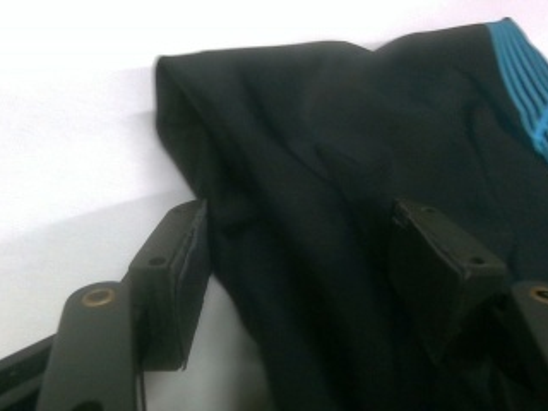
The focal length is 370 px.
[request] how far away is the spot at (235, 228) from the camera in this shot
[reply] Roughly 3.6 in
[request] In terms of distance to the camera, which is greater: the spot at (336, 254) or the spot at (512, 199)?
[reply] The spot at (512, 199)
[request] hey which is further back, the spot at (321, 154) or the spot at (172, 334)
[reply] The spot at (321, 154)
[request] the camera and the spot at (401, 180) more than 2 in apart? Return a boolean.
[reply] True
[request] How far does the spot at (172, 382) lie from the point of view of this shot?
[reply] Roughly 3.6 in
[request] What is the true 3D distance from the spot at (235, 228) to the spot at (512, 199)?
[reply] Roughly 3.6 in
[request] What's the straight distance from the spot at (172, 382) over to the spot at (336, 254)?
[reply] Roughly 2.0 in
